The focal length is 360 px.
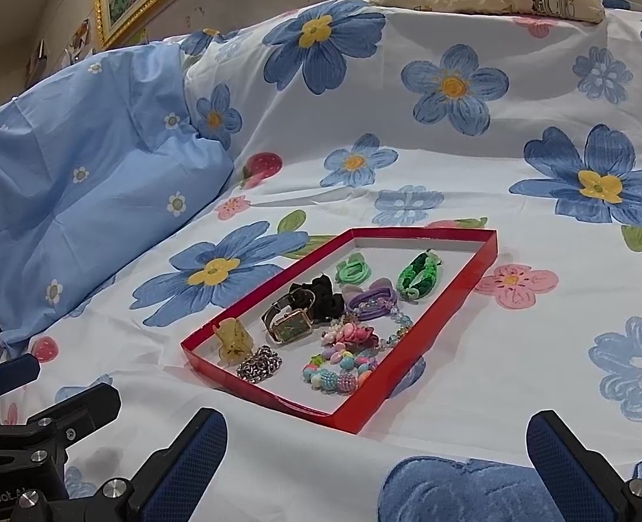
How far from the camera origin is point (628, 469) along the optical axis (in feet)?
0.31

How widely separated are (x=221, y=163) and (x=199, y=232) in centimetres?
22.0

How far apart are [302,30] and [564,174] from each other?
1.862ft

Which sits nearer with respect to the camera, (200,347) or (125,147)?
(200,347)

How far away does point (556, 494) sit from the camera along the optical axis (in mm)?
67

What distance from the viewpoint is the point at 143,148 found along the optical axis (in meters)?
0.83

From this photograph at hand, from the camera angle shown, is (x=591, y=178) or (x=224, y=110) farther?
(x=224, y=110)

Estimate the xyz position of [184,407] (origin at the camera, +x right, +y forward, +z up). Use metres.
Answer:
(-0.097, 0.220, -0.096)

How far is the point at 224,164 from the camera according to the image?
82.4 centimetres

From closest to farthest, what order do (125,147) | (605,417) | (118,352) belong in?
(605,417), (118,352), (125,147)

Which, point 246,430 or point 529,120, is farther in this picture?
point 529,120

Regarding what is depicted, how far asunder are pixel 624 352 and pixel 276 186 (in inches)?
25.91

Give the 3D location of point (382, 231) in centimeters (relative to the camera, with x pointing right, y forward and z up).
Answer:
(8.1, 47.6, 4.0)

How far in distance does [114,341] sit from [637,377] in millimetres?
545

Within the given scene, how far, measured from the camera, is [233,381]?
26.1 centimetres

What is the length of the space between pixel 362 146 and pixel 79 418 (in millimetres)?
644

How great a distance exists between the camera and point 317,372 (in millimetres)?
265

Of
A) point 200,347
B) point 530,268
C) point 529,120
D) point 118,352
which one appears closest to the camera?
point 530,268

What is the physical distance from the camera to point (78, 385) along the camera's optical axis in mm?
323

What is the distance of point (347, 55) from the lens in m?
0.61

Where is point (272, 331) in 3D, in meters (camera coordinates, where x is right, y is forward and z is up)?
(-0.046, 0.332, -0.065)

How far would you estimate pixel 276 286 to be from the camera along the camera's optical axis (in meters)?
0.42

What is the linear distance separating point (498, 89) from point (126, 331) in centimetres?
68.0
